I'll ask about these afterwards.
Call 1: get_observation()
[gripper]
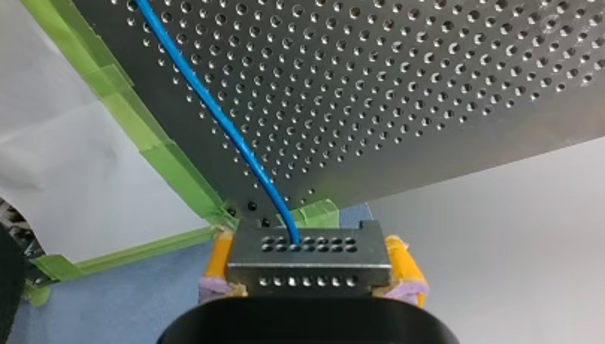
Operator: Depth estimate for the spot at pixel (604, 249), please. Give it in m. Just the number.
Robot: 0.624
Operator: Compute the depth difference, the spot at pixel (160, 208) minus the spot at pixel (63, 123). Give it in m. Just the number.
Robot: 0.071
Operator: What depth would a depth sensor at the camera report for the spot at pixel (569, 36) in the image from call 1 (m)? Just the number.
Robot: 0.350
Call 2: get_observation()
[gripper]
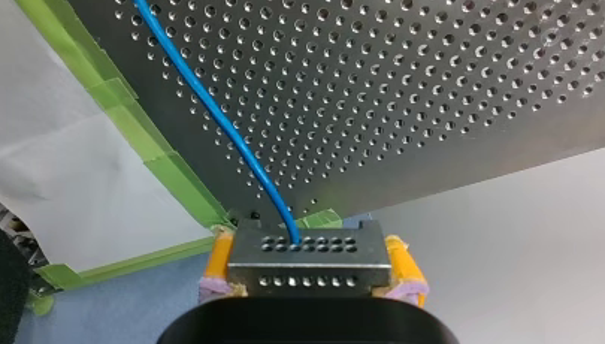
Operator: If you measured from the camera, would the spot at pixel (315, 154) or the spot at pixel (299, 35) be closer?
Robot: spot at pixel (299, 35)
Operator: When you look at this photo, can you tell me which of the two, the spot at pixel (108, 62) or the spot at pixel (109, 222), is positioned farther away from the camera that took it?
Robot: spot at pixel (109, 222)
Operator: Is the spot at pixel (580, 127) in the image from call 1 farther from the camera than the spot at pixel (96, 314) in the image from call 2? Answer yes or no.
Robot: no
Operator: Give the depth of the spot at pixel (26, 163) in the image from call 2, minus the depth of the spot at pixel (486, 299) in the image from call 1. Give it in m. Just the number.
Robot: -0.202
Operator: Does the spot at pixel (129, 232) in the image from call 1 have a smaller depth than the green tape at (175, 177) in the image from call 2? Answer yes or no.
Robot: no
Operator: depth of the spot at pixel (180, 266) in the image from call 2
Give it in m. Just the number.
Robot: 0.694
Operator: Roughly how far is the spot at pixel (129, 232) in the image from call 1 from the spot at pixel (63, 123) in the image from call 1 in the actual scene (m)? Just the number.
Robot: 0.170
